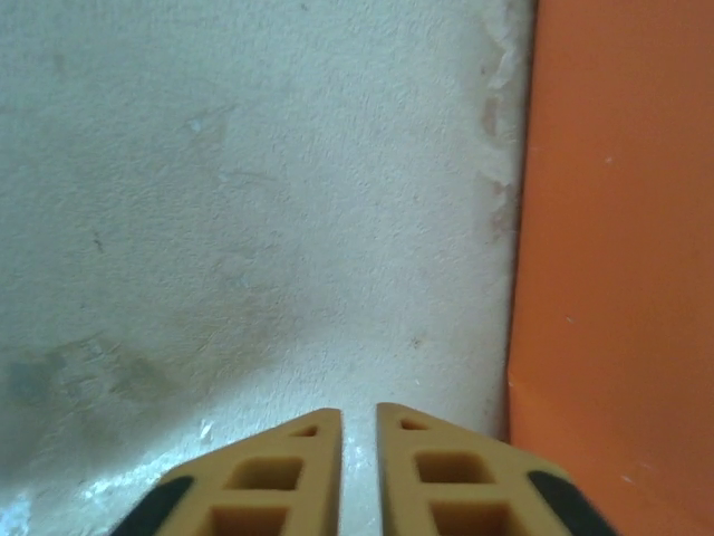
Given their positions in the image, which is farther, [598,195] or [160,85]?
[598,195]

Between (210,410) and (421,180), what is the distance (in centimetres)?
8.1

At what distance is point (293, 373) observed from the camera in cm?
11.2

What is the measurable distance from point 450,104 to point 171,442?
0.113m

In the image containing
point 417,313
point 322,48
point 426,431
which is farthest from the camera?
point 417,313

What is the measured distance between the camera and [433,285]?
0.426 feet

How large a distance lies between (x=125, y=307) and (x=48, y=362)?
17 millimetres

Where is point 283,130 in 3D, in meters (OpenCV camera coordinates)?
(-0.016, -0.031, 0.101)

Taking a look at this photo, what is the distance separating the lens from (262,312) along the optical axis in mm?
106

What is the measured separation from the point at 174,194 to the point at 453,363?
0.096 meters

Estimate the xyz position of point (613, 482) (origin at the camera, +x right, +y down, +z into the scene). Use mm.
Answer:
(68, 57, 112)

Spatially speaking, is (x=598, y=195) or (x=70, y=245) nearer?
(x=70, y=245)

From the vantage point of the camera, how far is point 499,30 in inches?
5.01

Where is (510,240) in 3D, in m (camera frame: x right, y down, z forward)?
(0.052, -0.008, 0.143)

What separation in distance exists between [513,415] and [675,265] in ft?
0.243

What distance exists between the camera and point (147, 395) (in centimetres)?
9.6

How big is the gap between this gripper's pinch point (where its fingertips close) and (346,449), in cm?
3.5

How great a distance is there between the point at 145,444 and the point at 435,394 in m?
0.083

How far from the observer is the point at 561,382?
0.128 metres

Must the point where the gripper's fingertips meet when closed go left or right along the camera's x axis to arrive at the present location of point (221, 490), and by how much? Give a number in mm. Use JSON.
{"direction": "left", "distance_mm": 19}

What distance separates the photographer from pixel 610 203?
0.111 m

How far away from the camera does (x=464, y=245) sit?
5.25 inches

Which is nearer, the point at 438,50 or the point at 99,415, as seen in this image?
the point at 99,415

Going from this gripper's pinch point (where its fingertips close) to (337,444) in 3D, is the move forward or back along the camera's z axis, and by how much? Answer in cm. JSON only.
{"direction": "back", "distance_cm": 1.7}

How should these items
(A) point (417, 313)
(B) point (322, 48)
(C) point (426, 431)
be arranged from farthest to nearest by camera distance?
(A) point (417, 313) > (B) point (322, 48) > (C) point (426, 431)

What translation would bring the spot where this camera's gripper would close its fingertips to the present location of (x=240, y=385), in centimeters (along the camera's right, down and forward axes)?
(-2.8, -0.5, 1.2)

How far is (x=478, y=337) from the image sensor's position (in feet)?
0.467
